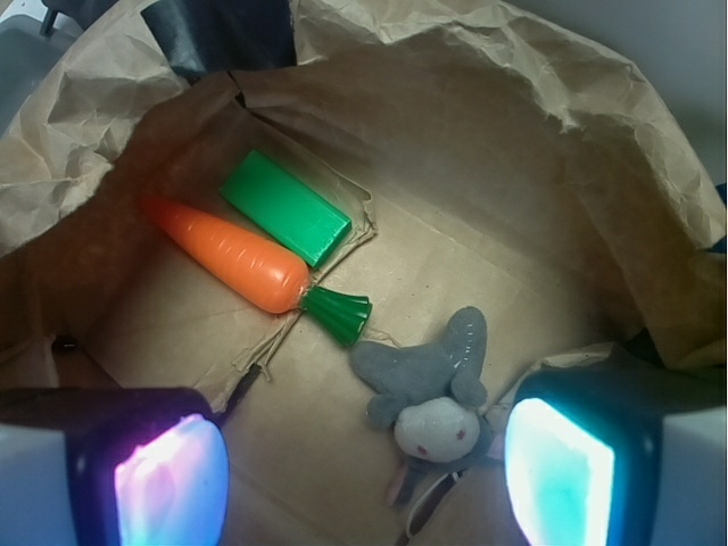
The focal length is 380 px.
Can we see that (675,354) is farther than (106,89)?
Yes

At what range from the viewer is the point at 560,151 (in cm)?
13.7

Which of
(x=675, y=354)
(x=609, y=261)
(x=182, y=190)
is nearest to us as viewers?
(x=675, y=354)

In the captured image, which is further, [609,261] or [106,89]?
[609,261]

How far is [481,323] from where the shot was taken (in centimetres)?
15.4

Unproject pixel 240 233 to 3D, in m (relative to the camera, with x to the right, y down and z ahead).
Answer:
(-0.049, -0.021, 0.173)

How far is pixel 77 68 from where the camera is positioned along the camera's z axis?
90 millimetres

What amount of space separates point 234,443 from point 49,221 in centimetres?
12.8

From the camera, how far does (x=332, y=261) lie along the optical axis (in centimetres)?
18.8

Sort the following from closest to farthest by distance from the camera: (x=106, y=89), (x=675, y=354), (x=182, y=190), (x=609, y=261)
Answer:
(x=106, y=89) < (x=675, y=354) < (x=609, y=261) < (x=182, y=190)

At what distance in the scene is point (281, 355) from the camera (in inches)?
7.20

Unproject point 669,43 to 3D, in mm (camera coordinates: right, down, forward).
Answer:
(99, -72, 100)

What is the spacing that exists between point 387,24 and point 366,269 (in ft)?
0.362

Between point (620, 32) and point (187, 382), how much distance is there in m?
0.218

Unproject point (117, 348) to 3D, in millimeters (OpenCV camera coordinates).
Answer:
(-114, 35, 182)

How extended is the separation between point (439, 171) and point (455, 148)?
15 millimetres

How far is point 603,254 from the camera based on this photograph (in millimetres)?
163

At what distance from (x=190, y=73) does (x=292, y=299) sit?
0.318 feet

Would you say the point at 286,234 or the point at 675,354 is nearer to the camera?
the point at 675,354

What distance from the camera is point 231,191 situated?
0.598ft

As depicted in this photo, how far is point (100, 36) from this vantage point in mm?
90

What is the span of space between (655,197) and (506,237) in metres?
0.089

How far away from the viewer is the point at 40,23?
0.789ft
